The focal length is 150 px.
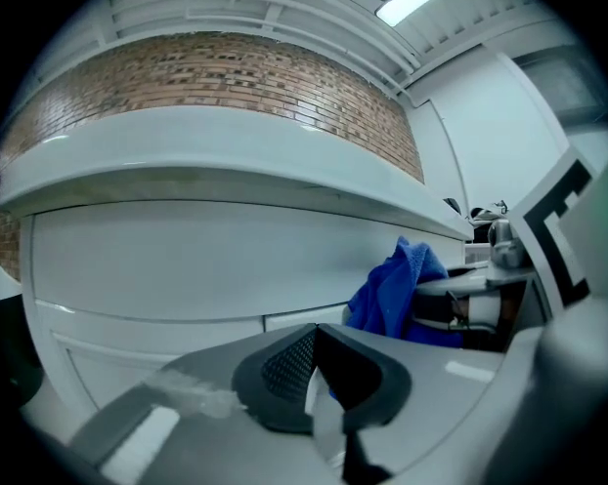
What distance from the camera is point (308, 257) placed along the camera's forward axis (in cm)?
12.2

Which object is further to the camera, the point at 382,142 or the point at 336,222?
the point at 382,142

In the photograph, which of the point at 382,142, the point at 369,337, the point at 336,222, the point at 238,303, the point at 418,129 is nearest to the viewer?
the point at 369,337

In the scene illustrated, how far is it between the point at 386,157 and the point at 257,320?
1207 millimetres

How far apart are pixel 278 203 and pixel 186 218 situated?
67 mm

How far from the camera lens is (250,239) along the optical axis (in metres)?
0.10

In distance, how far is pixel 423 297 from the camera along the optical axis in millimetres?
84

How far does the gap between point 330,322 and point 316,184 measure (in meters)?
0.12

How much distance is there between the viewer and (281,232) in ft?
0.38

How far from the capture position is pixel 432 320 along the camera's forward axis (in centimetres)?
7.6

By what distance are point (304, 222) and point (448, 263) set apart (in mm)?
372

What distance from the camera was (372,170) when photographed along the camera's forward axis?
103 mm

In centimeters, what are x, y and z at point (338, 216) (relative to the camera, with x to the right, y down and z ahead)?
(3.3, -2.5, 13.6)

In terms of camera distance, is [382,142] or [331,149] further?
[382,142]

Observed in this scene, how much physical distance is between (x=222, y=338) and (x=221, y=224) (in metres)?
0.09

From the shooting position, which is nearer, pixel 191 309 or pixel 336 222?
pixel 191 309

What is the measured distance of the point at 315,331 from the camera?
0.09 m

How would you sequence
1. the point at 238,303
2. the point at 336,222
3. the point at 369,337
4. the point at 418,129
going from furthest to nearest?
the point at 418,129
the point at 336,222
the point at 238,303
the point at 369,337

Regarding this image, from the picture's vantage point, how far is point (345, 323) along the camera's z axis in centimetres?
13.4

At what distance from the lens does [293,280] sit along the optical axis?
116mm

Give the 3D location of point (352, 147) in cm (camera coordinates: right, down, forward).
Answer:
(3.5, -7.1, 9.6)

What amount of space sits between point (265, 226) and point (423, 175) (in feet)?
5.66

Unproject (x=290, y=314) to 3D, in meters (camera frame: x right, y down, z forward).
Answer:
(-0.011, 0.060, 0.114)
